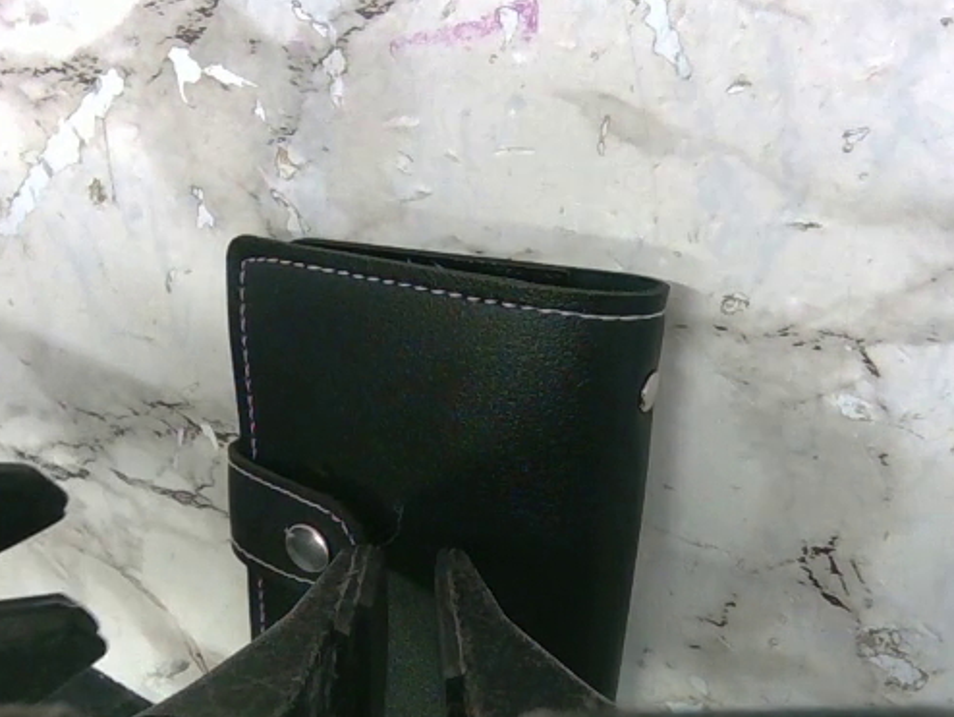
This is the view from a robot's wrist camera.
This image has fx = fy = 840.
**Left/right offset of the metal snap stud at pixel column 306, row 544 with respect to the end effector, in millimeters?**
20 millimetres left.

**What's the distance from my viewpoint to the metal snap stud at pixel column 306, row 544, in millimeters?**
Approximately 157 millimetres.

